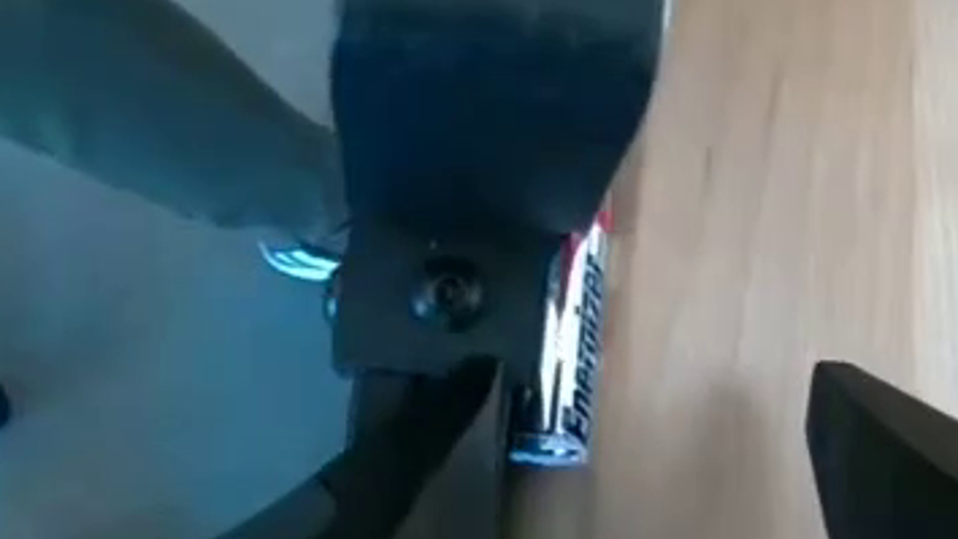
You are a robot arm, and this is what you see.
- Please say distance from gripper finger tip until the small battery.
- approx. 17 mm
